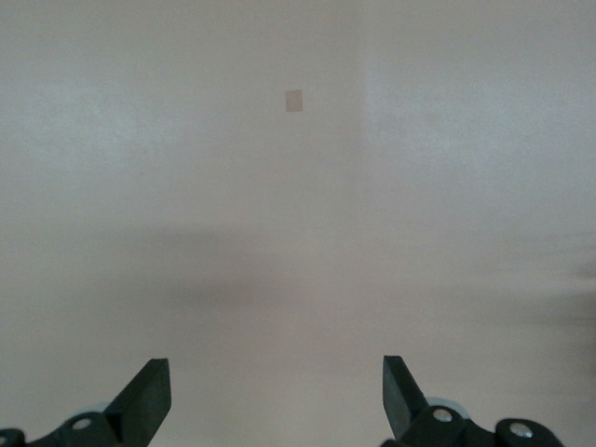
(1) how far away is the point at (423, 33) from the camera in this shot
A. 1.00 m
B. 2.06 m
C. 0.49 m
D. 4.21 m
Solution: C. 0.49 m
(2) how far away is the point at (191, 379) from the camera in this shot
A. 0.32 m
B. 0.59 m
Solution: B. 0.59 m
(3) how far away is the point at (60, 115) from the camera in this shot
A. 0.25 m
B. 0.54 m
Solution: B. 0.54 m
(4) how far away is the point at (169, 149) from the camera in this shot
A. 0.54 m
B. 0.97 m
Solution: A. 0.54 m
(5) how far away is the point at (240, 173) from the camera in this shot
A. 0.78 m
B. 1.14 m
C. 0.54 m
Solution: C. 0.54 m
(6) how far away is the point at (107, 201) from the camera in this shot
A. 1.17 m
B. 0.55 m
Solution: B. 0.55 m
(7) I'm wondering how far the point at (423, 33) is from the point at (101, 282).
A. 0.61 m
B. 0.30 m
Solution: A. 0.61 m
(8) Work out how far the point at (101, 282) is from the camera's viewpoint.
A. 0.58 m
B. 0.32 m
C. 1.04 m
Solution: A. 0.58 m
